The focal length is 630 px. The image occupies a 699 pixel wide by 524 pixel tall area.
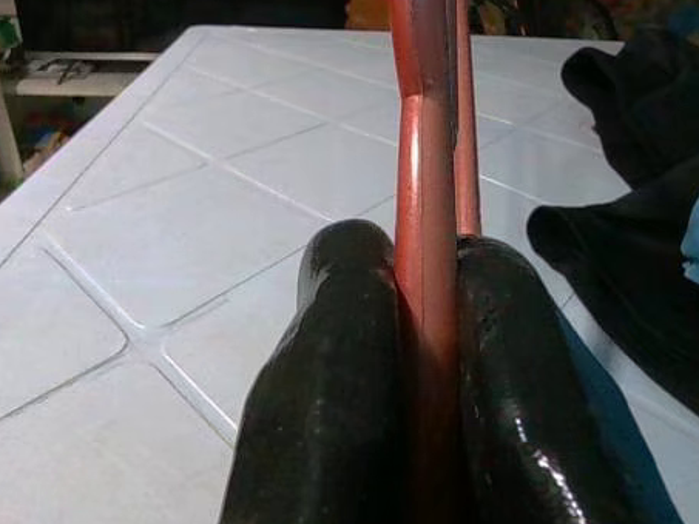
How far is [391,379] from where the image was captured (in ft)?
0.20

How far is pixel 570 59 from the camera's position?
464mm

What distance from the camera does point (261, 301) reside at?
0.819 feet

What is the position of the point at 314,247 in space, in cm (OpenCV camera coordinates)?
(-0.5, -0.2, 8.6)

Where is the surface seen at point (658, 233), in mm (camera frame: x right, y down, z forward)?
(134, -12, 267)

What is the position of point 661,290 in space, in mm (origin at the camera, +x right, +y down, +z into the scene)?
(121, 11, 239)

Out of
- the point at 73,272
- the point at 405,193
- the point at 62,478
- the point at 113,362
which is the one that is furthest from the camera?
the point at 73,272

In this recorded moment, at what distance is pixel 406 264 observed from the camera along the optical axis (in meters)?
0.08

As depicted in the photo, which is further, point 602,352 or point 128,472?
point 602,352

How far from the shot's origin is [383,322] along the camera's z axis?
6.7 cm

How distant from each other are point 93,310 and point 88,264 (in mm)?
36

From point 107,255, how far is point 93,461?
0.383 feet

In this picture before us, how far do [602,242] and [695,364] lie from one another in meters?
0.07

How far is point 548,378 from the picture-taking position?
60mm

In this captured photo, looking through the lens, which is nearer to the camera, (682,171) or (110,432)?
(110,432)

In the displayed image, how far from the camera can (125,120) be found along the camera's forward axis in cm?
44.4

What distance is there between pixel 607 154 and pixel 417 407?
379mm

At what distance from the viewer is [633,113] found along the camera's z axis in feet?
1.20

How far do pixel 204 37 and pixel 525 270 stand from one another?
2.401 ft

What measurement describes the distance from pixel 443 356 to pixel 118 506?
130 mm

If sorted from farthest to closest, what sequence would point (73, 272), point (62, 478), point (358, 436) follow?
1. point (73, 272)
2. point (62, 478)
3. point (358, 436)

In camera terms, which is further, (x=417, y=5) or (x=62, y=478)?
(x=62, y=478)

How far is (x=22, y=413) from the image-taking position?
0.634 ft
